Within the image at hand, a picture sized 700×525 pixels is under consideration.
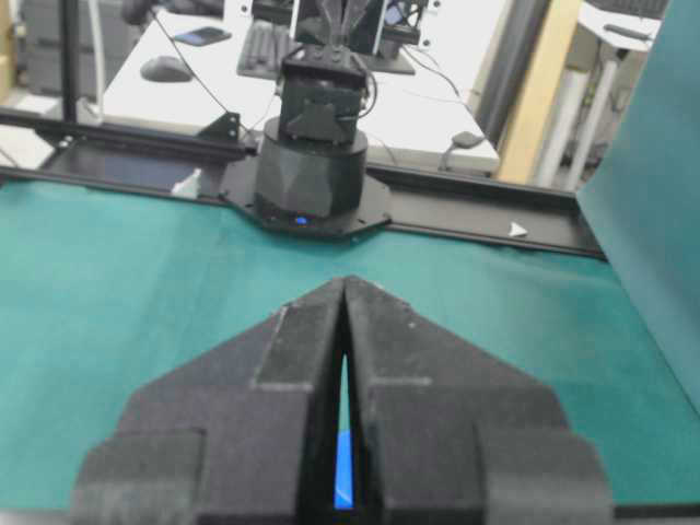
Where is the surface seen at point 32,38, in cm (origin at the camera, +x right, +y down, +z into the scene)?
(-112.6, -84.0, 255.3)

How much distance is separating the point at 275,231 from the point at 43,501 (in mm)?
359

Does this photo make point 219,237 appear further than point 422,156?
No

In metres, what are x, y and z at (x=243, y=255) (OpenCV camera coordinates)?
(-0.095, -0.016, 0.660)

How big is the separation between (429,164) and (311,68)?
45.9 cm

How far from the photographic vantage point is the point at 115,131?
843 mm

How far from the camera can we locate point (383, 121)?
112.9 centimetres

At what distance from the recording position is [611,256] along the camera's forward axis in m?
0.750

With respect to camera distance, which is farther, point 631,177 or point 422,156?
point 422,156

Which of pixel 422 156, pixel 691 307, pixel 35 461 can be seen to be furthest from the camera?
pixel 422 156

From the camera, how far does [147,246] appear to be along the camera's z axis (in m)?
0.647

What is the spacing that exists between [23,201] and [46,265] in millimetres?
115

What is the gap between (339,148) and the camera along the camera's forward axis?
69.9 centimetres

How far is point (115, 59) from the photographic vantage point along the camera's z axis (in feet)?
7.428

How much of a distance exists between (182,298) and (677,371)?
423mm

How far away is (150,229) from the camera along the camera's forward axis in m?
0.673

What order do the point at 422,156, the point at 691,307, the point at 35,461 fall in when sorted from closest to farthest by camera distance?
the point at 35,461
the point at 691,307
the point at 422,156

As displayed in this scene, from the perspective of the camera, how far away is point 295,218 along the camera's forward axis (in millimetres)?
714

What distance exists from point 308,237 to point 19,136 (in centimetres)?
39.0

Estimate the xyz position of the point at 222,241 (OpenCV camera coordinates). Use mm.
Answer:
(-116, -29, 676)

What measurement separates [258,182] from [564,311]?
335 mm

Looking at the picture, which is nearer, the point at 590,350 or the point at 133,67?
the point at 590,350

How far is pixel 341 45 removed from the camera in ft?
2.134
